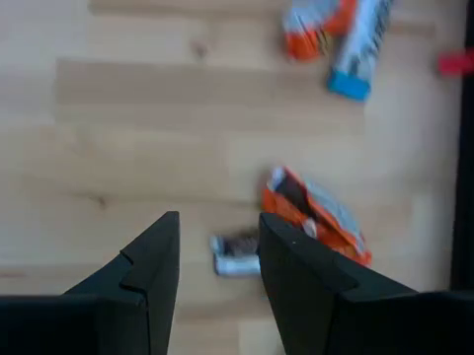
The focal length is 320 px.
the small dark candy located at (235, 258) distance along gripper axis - 9cm
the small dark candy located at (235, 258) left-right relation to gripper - right
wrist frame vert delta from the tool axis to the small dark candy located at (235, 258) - 7cm down
